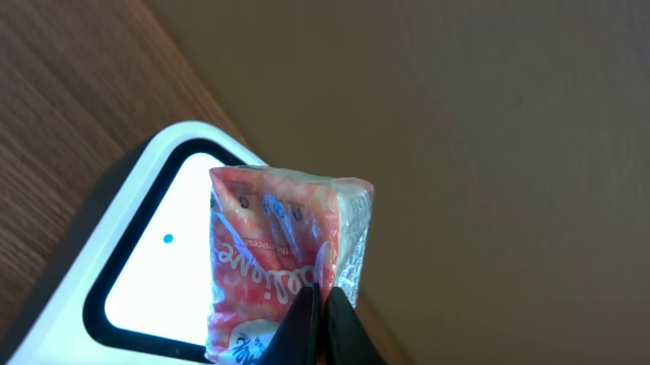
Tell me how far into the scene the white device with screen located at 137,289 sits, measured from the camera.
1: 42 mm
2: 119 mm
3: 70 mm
2
